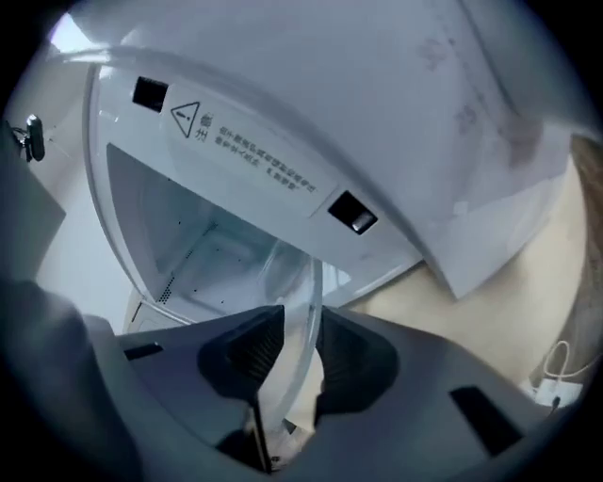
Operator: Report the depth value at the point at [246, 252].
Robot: approx. 15.7 in
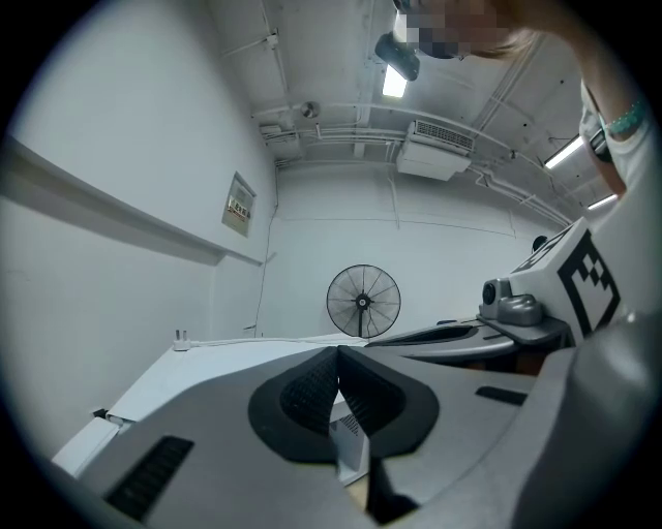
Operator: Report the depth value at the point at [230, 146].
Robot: approx. 40.9 in
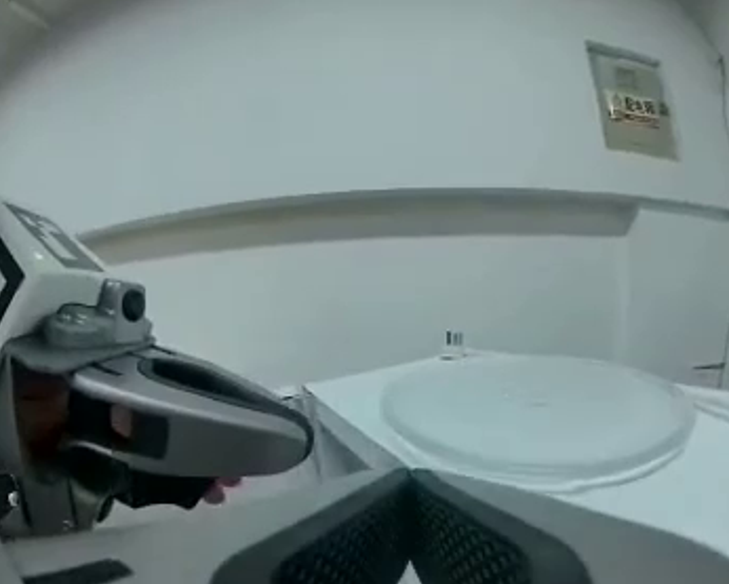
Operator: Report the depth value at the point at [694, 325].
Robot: approx. 39.2 in
